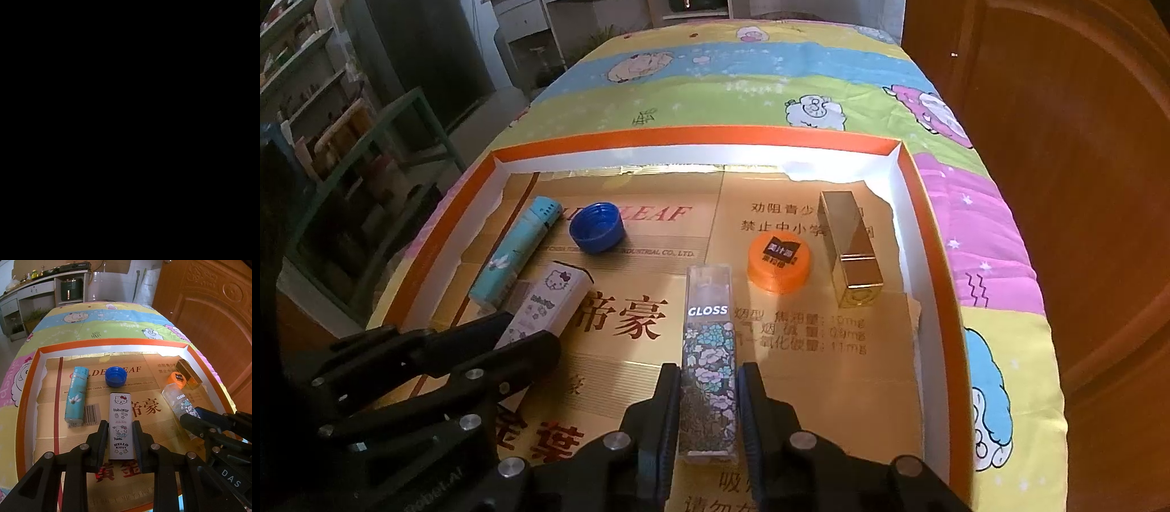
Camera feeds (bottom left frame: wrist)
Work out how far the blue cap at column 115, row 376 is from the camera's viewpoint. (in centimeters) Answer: 16.5 cm
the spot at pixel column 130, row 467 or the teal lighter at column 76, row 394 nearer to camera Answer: The spot at pixel column 130, row 467
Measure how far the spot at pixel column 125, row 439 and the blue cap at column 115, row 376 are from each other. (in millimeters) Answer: 87 mm
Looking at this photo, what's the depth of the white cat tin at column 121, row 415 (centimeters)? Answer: 12.5 cm
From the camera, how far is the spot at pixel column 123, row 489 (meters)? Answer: 0.082 m
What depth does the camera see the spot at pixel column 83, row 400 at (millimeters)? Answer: 136 mm
